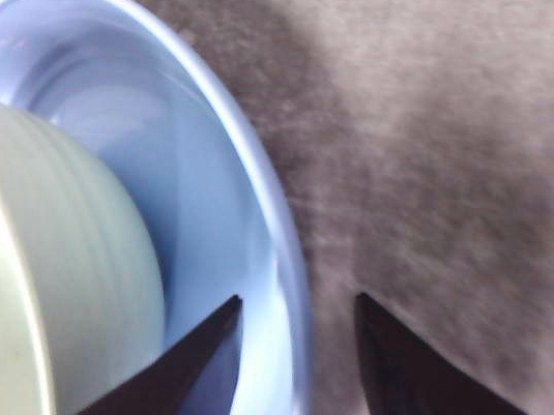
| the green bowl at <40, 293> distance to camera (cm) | 9.9 |
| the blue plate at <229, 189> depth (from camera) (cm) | 13.2 |
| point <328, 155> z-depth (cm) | 11.9 |
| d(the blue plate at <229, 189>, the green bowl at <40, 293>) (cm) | 5.3 |
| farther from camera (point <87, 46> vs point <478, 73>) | point <87, 46> |
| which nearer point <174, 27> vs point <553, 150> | point <553, 150> |
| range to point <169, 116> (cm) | 14.2 |
